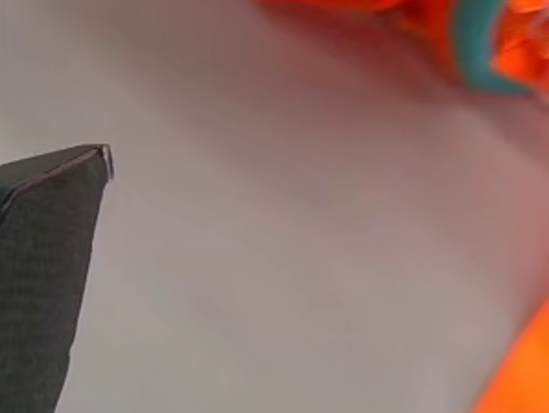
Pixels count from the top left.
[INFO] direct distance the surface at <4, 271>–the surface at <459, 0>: 14.7 cm
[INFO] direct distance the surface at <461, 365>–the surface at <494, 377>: 0.8 cm
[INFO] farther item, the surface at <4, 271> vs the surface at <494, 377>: the surface at <494, 377>
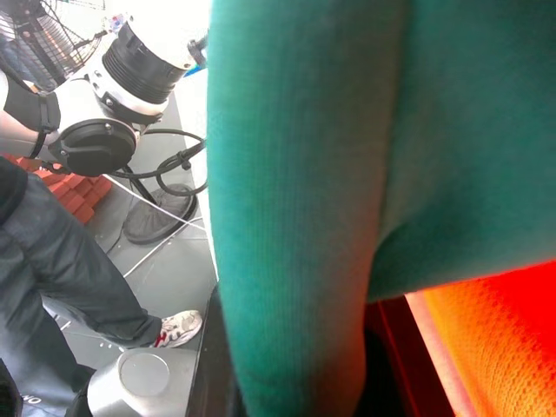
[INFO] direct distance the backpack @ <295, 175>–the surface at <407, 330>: 3.9 cm
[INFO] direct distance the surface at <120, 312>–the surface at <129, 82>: 76.8 cm
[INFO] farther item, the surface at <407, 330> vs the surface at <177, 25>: the surface at <177, 25>
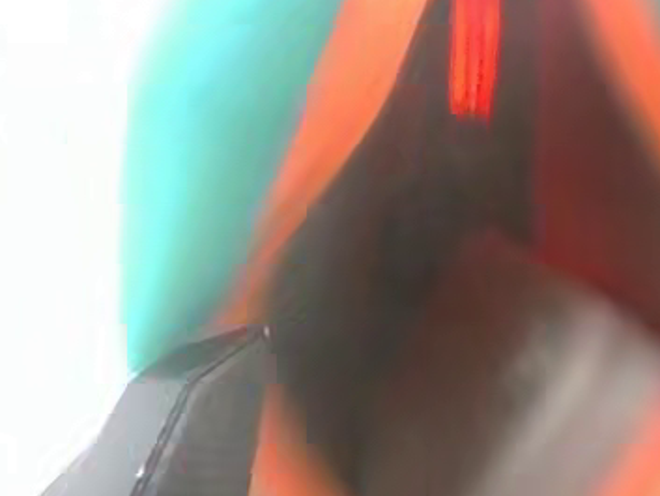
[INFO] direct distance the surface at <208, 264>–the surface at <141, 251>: 1.0 cm
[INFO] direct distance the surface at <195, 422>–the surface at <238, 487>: 1.9 cm
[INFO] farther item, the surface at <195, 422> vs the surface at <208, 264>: the surface at <208, 264>
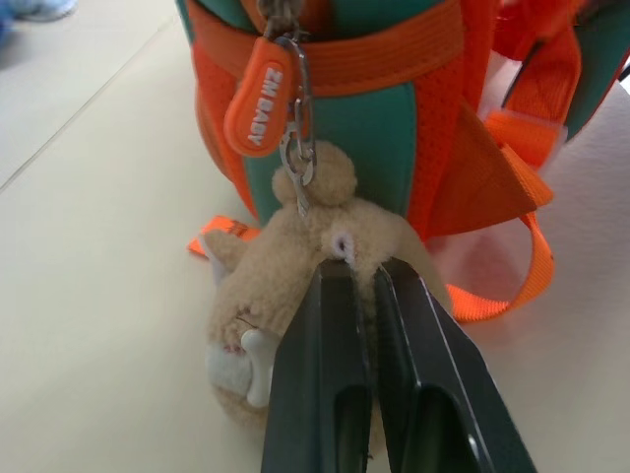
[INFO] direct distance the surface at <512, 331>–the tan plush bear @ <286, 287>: 10.6 cm
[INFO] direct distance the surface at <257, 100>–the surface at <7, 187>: 26.2 cm
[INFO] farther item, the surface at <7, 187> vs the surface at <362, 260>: the surface at <7, 187>
